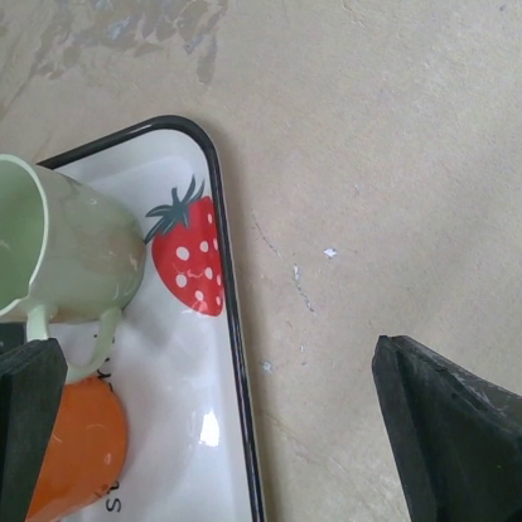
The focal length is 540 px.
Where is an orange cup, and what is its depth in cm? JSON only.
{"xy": [82, 463], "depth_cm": 28.9}
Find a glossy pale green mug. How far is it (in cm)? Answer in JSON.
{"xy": [61, 221], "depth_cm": 26.9}
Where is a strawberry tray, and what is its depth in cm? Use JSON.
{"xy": [179, 507], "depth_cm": 30.1}
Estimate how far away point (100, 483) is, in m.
0.304
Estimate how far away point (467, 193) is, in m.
0.267
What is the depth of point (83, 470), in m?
0.291
